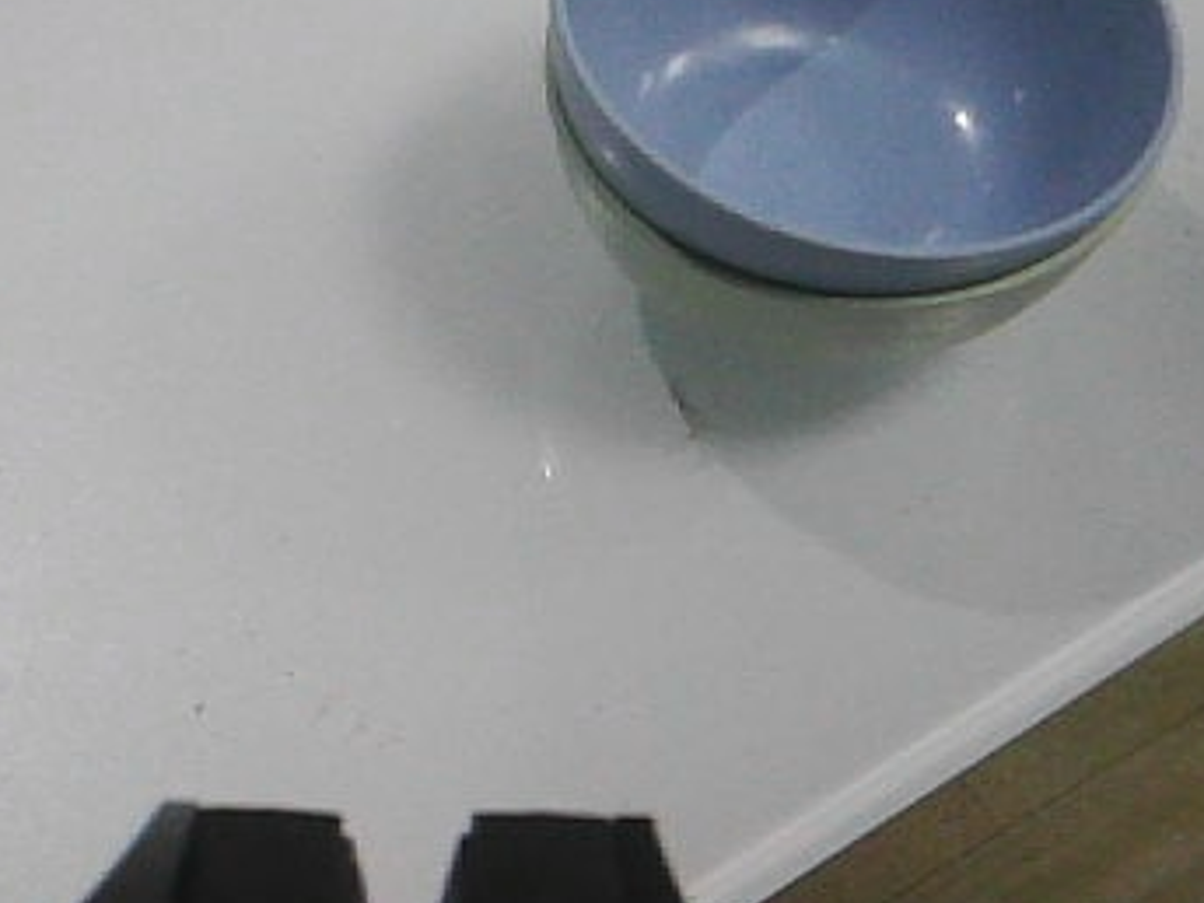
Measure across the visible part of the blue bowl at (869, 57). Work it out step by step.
True size ≈ 13.0 cm
Opposite edges: (551, 42), (1174, 42)
Size in the image = 1174 − 551 = 623 px
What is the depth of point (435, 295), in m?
0.416
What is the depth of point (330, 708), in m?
0.363
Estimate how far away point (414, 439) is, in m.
0.395
